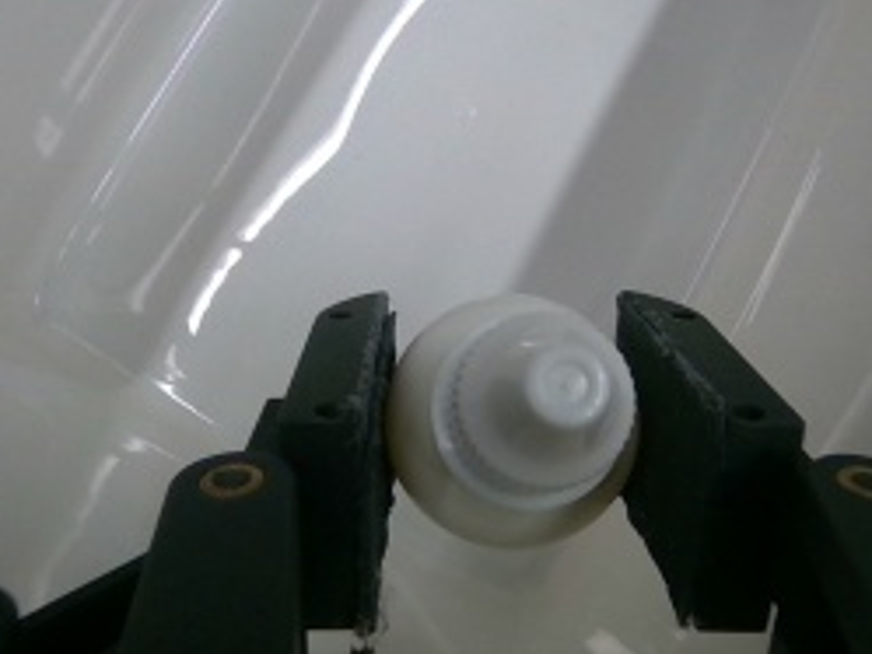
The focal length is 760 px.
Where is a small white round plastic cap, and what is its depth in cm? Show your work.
Pixel: (520, 417)
Endpoints: (393, 421), (635, 421)
Size in the image = 635 - 393 = 242 px
Physical size ≈ 2.8 cm
Distance from the camera = focal length × physical size / size in the image = 760 × 2.8 / 242 = 8.8 cm
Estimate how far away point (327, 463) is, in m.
0.076
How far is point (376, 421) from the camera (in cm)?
8.6
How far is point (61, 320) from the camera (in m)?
0.198
